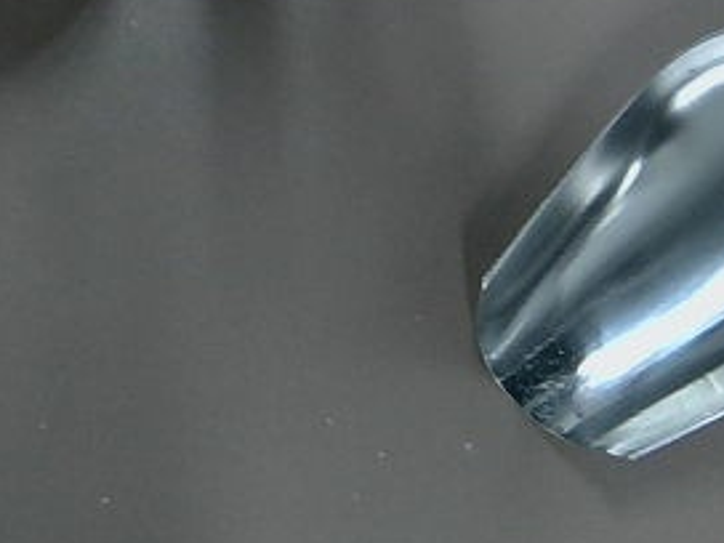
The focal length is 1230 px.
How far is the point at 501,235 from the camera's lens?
1.335ft

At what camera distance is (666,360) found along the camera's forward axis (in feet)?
1.27

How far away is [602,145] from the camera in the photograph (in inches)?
15.02

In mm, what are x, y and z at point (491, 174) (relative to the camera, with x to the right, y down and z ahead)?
(42, -32, 409)

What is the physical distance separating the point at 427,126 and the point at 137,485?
0.489 ft

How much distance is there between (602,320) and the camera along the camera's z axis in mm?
388

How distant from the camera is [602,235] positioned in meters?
0.39

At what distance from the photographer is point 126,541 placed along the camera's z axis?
0.39 meters

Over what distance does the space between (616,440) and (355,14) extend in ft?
0.52

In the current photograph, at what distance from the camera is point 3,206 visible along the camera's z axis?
394 mm

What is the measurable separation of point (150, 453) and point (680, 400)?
0.16 meters

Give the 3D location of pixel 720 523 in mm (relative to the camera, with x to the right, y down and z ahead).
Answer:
(108, 76, 403)

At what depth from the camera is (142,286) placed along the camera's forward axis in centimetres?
39.5

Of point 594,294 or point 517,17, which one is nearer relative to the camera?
point 594,294

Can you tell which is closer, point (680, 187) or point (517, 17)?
point (680, 187)

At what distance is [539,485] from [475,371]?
40 mm

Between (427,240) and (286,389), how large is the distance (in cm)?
6.6

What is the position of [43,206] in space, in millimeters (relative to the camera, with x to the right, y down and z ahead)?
(-104, -21, 395)

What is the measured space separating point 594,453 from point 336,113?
0.442ft

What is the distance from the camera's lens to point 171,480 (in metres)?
0.39
